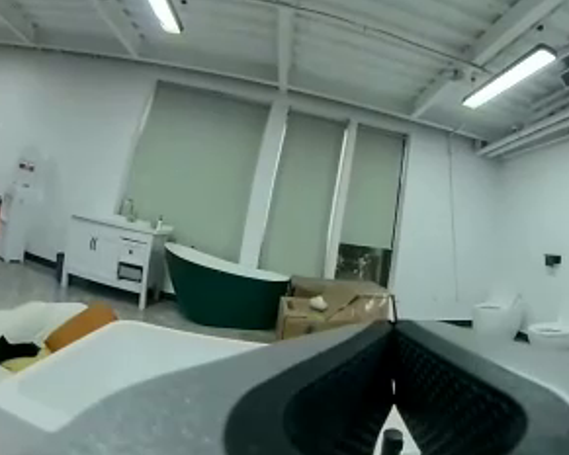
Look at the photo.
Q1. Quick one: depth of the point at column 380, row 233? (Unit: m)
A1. 3.72m

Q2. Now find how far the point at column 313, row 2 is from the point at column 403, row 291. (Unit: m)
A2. 3.40m

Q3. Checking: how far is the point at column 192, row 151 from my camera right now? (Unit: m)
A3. 3.77m

